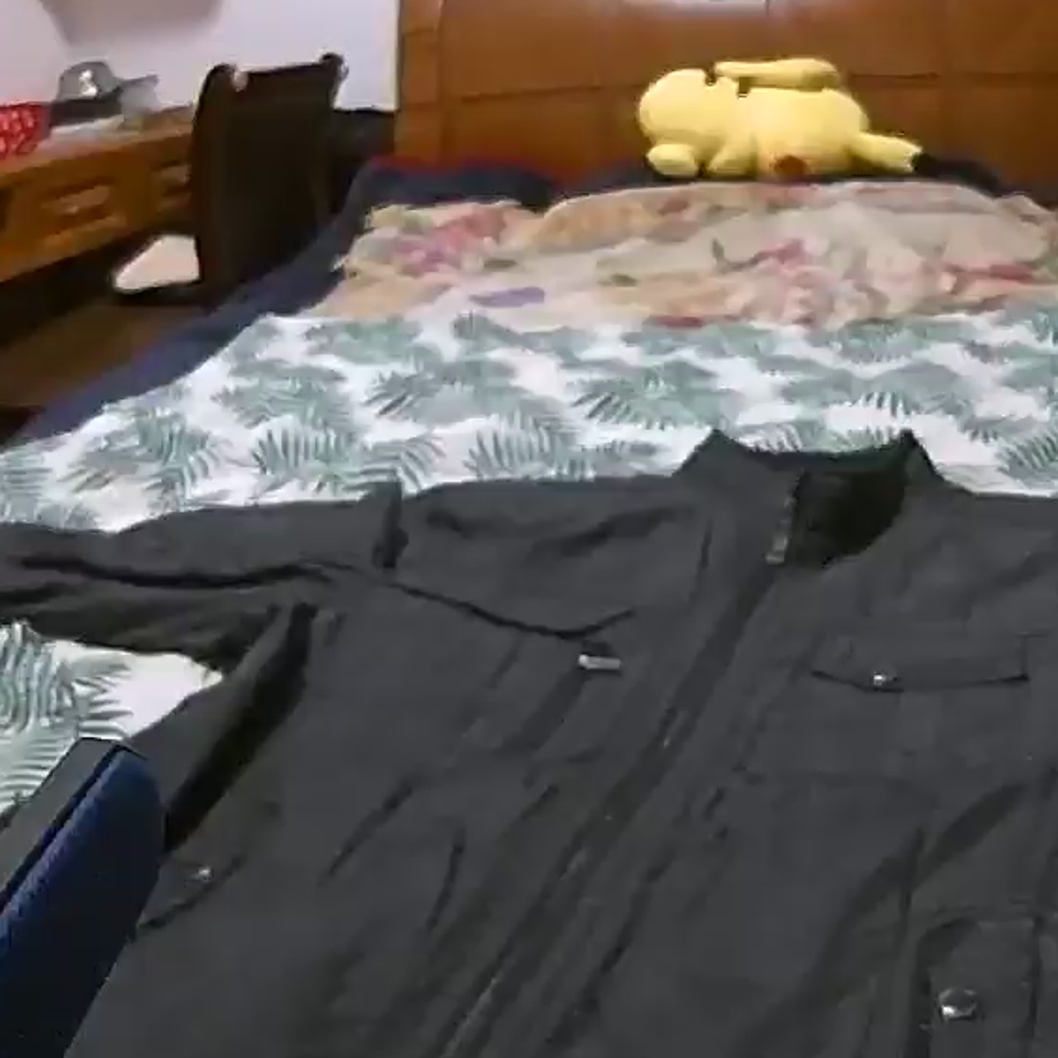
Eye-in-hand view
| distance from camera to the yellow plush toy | 1.85 m. |
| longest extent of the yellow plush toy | 0.38 m. |
